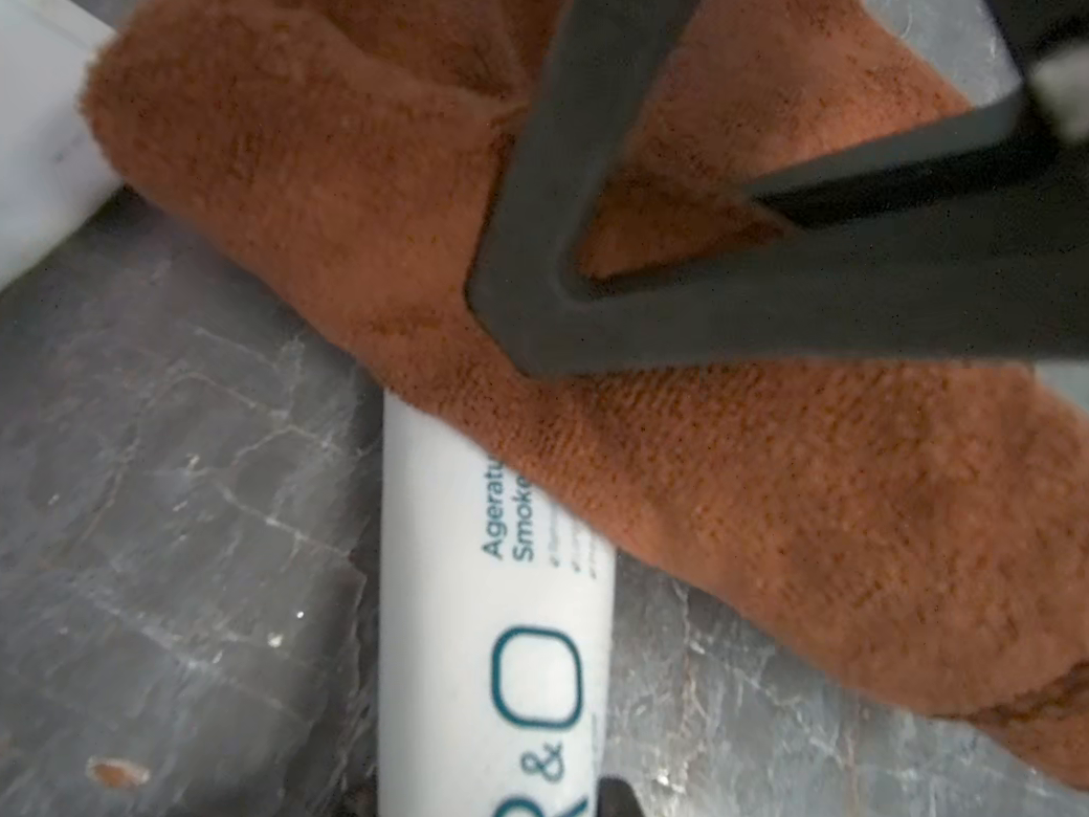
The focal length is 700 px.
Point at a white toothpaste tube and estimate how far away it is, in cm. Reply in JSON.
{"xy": [497, 572], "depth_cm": 9.3}
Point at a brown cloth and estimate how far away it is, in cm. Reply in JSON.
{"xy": [945, 536], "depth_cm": 8.4}
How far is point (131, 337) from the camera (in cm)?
10.9
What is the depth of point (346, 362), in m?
0.118
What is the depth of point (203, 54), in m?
0.083
